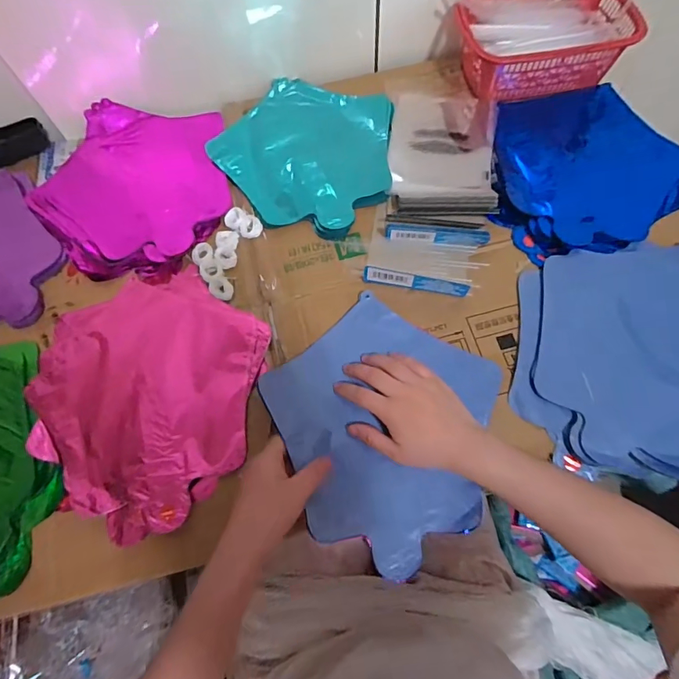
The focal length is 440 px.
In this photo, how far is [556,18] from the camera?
1.960 ft

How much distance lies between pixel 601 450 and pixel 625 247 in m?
0.232

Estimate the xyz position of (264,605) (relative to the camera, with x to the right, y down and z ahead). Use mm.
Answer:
(-85, 299, 499)

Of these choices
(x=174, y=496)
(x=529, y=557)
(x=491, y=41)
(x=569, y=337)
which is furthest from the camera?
(x=529, y=557)

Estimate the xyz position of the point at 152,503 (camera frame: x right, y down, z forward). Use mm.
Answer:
(-174, 152, 413)

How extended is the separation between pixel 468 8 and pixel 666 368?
50.6 centimetres

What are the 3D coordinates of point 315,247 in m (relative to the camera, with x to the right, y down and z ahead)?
(-0.028, -0.108, 0.524)

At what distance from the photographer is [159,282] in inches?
20.18

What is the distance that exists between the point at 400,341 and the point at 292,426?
14.3 cm

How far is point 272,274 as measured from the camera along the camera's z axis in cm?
51.5

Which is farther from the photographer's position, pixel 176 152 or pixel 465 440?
pixel 176 152

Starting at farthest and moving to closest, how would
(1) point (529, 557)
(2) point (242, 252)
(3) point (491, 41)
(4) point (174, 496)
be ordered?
(1) point (529, 557), (3) point (491, 41), (2) point (242, 252), (4) point (174, 496)

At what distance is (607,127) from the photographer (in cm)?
57.3

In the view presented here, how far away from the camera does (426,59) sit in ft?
2.160

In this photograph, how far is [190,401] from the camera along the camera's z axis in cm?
45.2

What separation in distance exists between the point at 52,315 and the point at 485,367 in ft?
1.585

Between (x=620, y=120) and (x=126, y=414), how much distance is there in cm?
69.8

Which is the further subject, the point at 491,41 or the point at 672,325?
the point at 491,41

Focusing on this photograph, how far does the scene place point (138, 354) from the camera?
471 millimetres

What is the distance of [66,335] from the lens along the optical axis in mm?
492

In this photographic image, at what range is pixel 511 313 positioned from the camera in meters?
0.485

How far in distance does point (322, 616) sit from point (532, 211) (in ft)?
1.716

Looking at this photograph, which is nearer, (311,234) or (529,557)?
(311,234)
